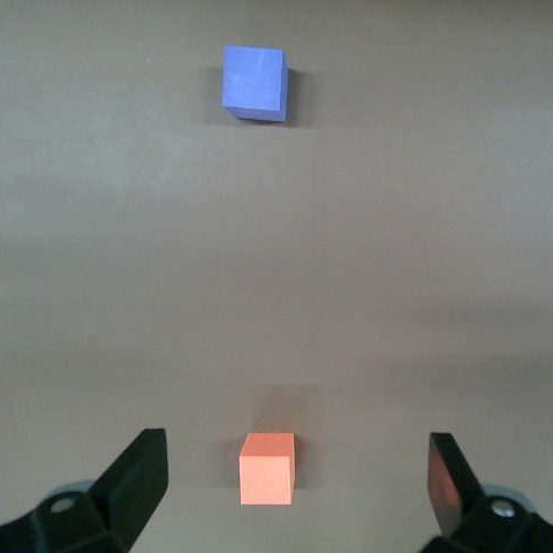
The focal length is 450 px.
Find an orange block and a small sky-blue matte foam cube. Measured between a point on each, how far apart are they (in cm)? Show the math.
Orange block: pixel (267, 452), depth ≈ 54.0 cm
Small sky-blue matte foam cube: pixel (255, 72), depth ≈ 45.7 cm
Gap in the image plane ≈ 42.4 cm
Depth gap = 54.0 - 45.7 = 8.3 cm
Distance = √(gap in the image plane² + depth gap²) = √(42.4² + 8.3²) = 43.2 cm
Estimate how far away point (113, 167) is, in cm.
52.6
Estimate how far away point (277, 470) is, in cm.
52.9
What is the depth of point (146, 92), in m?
0.514
